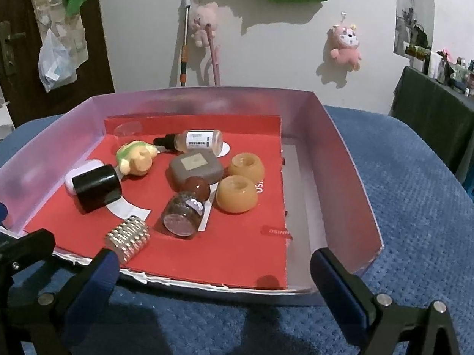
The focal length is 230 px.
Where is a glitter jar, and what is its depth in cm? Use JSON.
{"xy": [183, 214], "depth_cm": 16.7}
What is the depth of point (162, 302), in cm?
14.0
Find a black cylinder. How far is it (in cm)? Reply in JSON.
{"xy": [98, 188], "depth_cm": 19.8}
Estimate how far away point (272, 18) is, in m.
0.965
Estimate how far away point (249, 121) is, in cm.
28.2
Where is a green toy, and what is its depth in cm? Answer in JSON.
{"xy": [136, 157], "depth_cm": 22.6}
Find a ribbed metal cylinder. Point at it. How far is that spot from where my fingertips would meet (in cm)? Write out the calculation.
Where the fingertips would meet: at (215, 247), depth ≈ 12.9 cm
Ribbed metal cylinder: at (128, 239), depth ≈ 16.0 cm
Ahead = object depth − fingertip depth = 16.0 − 12.9 = 3.1 cm
Right of the fingertips ≈ -6.4 cm
Down from the fingertips ≈ 0.5 cm
Total distance = √(ahead² + right² + down²) = √(3.1² + (-6.4)² + 0.5²) = 7.1 cm
